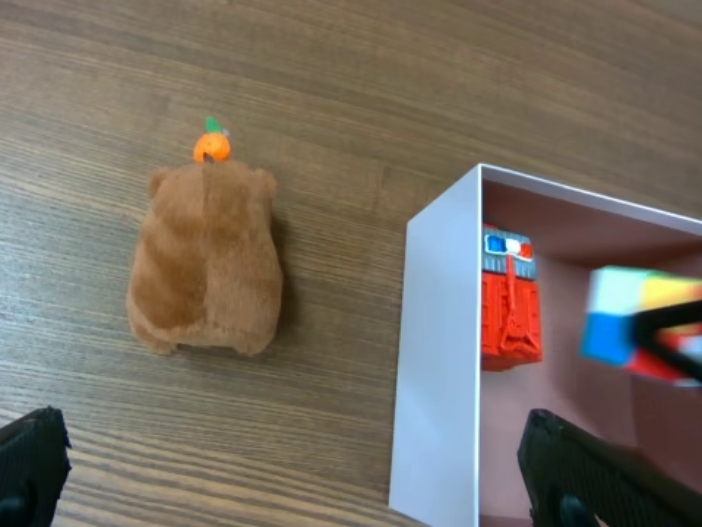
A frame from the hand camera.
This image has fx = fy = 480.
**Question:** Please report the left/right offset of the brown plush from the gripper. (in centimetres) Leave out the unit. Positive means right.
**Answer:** -4.1

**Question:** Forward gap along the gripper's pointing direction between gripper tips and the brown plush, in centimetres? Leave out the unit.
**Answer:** 12.2

